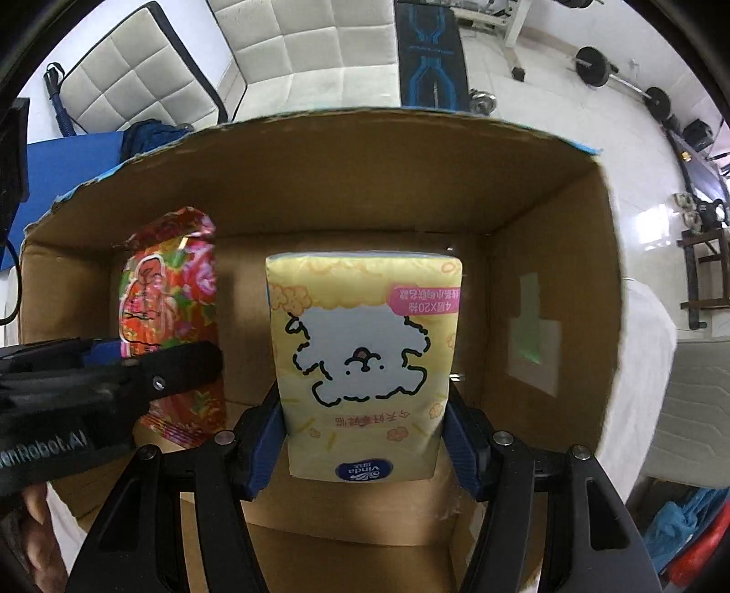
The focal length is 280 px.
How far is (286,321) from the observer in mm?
85

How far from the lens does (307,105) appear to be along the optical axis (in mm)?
503

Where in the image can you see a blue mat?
[69,155]

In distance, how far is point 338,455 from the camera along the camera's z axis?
0.315 ft

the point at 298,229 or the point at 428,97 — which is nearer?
the point at 298,229

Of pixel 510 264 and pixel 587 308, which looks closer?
pixel 587 308

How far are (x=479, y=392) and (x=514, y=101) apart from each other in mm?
1348

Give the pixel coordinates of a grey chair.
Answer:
(698,411)

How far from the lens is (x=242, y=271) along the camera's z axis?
0.551 ft

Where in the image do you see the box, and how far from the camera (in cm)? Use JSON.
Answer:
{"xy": [548, 228], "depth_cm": 9.1}

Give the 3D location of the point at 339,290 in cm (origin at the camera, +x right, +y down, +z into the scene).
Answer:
(-0.7, -0.5, 8.3)

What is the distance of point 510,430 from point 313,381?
0.10 m

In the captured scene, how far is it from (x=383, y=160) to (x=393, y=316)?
0.05m

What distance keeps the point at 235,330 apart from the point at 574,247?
7.25 inches

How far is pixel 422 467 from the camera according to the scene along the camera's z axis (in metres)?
0.10

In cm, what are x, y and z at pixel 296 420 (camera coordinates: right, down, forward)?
(-2.4, 4.0, 9.3)

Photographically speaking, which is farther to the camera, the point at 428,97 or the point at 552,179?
the point at 428,97

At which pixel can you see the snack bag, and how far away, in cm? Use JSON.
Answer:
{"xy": [169, 301], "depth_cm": 9.6}

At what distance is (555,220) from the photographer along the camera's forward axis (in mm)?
84

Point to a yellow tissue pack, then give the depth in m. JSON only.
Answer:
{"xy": [365, 356], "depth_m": 0.088}

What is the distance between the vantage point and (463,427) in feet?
0.27

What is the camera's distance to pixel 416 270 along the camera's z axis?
82 millimetres
